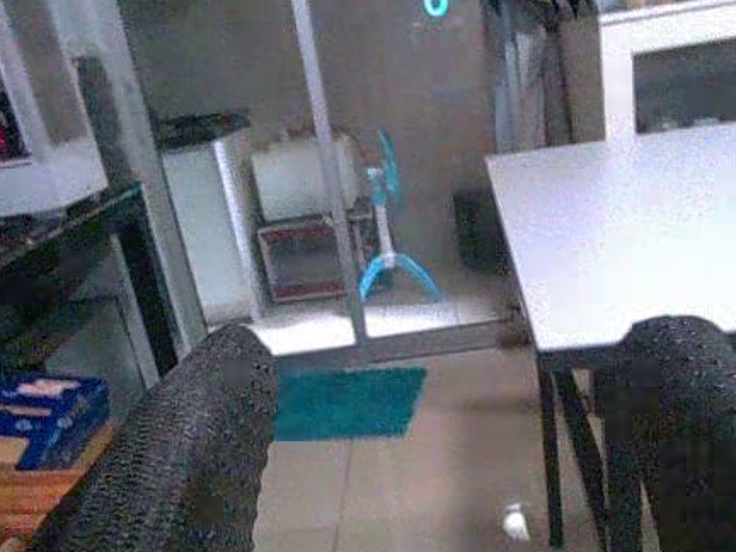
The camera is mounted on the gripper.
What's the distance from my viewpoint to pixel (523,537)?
111.9 cm from the camera.

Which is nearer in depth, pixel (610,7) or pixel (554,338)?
Pixel (554,338) sits closer.

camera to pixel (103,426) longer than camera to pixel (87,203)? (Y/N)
N

